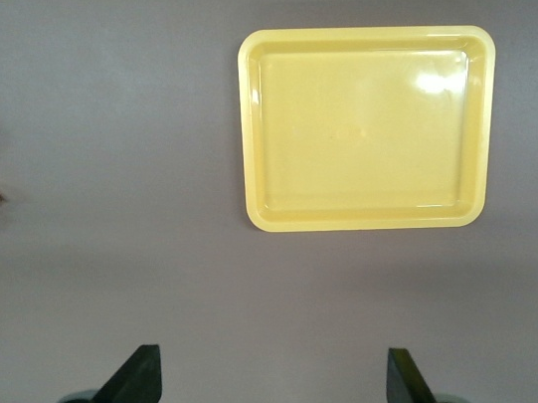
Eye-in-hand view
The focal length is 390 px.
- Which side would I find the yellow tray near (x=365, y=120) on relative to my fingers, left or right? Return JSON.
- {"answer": "right"}
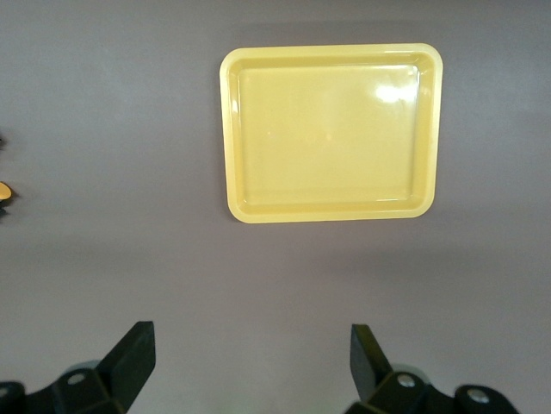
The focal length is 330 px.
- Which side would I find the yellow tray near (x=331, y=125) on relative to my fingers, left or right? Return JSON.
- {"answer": "right"}
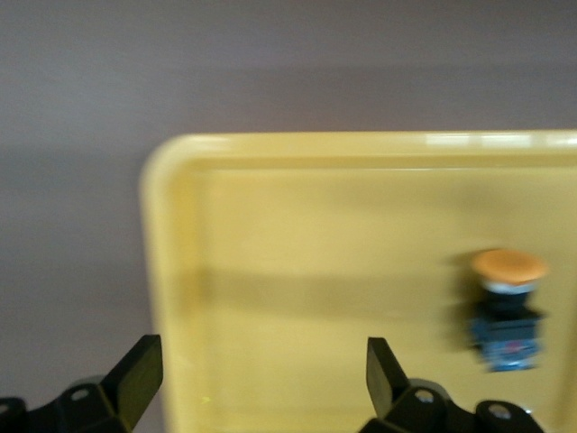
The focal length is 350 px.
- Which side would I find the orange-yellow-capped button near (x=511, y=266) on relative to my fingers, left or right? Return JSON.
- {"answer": "right"}
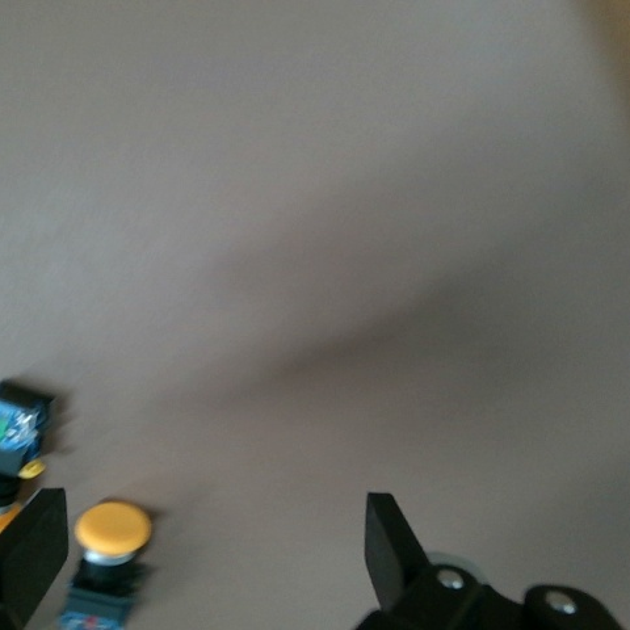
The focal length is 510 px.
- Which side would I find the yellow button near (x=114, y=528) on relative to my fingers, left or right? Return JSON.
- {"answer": "left"}
